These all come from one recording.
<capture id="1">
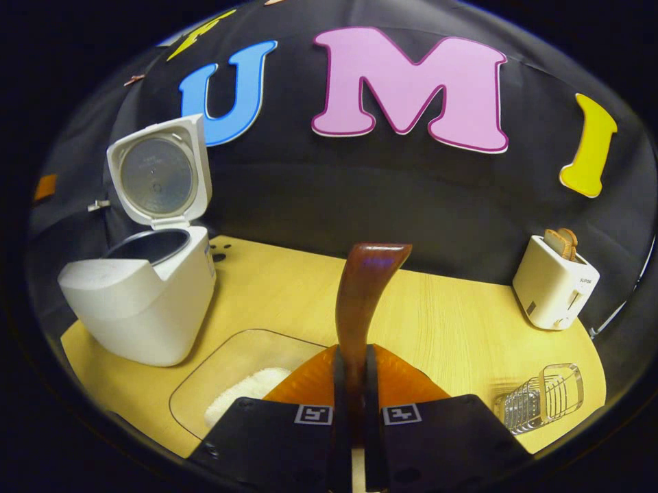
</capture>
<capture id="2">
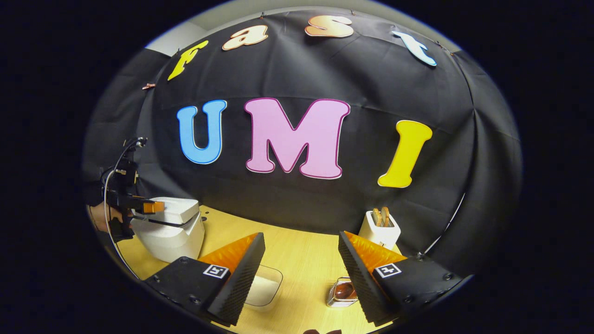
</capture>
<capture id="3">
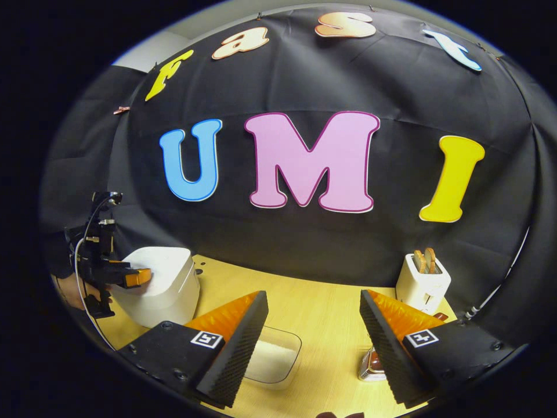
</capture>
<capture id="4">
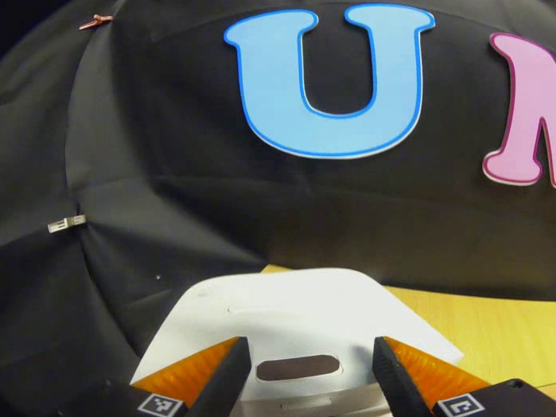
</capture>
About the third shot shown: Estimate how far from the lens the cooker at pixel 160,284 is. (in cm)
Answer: 33.6 cm
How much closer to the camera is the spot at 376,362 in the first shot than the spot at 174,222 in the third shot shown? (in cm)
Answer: 66.2 cm
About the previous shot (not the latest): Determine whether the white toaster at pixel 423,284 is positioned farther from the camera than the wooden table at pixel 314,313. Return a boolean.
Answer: false
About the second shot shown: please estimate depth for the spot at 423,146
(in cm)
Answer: 40.0 cm
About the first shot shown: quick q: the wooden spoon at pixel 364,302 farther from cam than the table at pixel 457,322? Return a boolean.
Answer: false
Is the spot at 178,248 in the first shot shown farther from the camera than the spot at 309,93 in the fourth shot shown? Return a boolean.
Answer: false
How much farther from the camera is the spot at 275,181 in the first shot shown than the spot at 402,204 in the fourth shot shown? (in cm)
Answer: 8.0 cm
